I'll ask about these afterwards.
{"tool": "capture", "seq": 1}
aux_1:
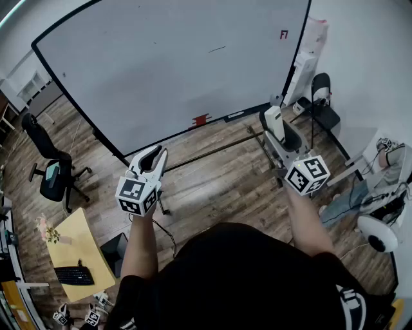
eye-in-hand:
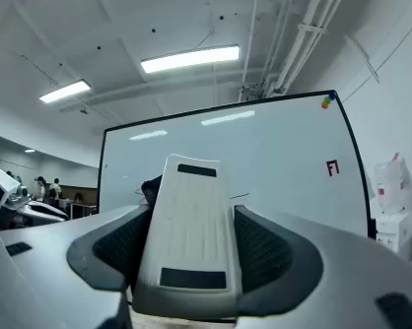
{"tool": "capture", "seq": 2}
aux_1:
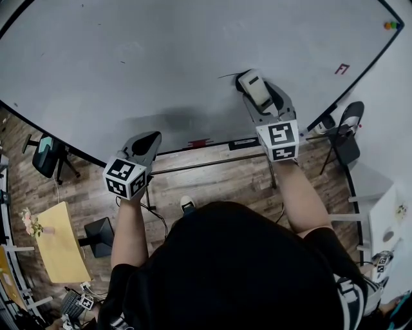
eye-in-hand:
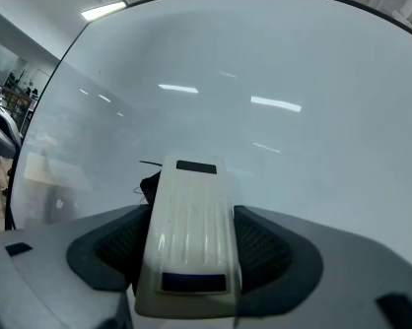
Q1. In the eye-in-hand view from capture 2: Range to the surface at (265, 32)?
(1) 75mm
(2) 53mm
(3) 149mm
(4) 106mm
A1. (3)

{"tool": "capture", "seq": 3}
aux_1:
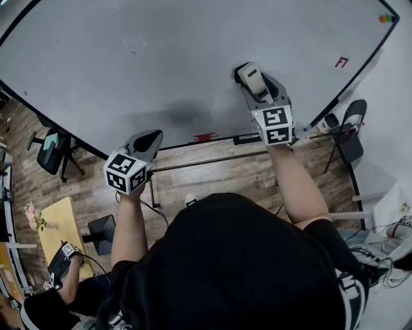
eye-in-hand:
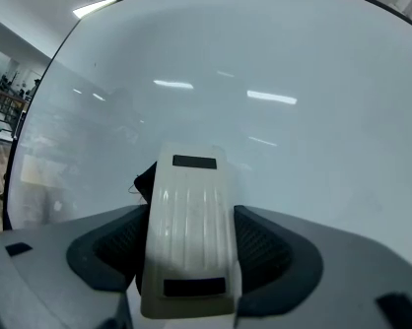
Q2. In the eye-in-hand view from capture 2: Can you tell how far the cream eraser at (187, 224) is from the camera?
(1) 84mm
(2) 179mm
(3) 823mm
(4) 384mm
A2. (1)

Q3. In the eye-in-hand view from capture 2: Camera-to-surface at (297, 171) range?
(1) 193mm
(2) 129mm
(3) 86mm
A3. (2)

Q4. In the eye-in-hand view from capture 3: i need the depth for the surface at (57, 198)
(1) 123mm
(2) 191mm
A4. (2)

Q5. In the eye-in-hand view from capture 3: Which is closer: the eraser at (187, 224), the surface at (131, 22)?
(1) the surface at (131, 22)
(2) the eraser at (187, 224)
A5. (2)

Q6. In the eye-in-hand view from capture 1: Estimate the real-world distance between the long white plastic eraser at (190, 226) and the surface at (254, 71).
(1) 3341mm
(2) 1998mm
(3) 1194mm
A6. (1)

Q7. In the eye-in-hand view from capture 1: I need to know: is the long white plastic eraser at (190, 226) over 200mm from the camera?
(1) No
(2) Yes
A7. (1)

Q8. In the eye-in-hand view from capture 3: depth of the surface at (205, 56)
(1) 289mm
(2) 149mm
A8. (2)

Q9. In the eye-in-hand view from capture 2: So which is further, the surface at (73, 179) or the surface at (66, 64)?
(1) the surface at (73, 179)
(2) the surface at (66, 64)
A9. (2)

